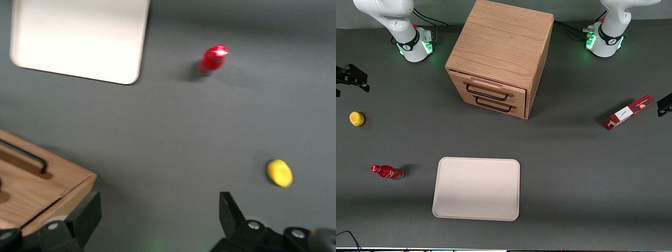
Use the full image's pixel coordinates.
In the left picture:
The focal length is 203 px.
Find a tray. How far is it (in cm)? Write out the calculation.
Position in the image: (78, 40)
Edge pixels: (10, 35), (143, 42)
Span in the image = √((143 − 10)² + (42 − 35)²) = 133 px
True span ≈ 39.2 cm
Depth = focal length × true span ÷ span in the image = 203 × 39.2 ÷ 133 = 59.8 cm
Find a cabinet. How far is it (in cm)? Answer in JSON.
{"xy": [39, 187], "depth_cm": 45.1}
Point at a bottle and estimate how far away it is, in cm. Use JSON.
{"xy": [213, 58], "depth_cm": 42.3}
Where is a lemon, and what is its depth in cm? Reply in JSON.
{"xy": [279, 172], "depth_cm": 58.5}
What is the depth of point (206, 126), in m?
0.607
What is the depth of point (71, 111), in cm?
61.2
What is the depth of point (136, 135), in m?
0.615
